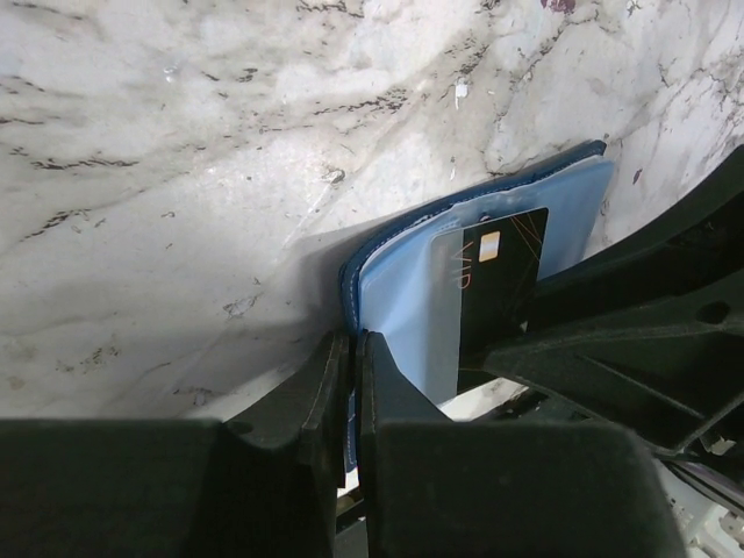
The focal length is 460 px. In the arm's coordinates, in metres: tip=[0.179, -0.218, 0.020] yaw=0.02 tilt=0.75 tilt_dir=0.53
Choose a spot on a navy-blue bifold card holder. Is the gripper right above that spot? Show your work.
Navy-blue bifold card holder: pixel (396, 293)
Where the gripper would land: (336, 327)
Gap right in the picture ≈ 0.019 m
Gap up in the picture ≈ 0.011 m
Picture right, in the arm's axes = (cos(yaw), sin(yaw)) = (cos(0.02), sin(0.02)) = (1.000, 0.020)
Picture up, in the arm's axes = (-sin(yaw), cos(yaw)) = (-0.020, 1.000)
Move = gap right × picture right + gap up × picture up = 0.019 × (1.000, 0.020) + 0.011 × (-0.020, 1.000) = (0.019, 0.011) m
New position = tip + move = (0.179, -0.218) + (0.019, 0.011) = (0.198, -0.207) m
Distance to move = √(0.019² + 0.011²) = 0.022 m
Lined up (within 0.02 m)? 0.022 ≥ 0.02, so no
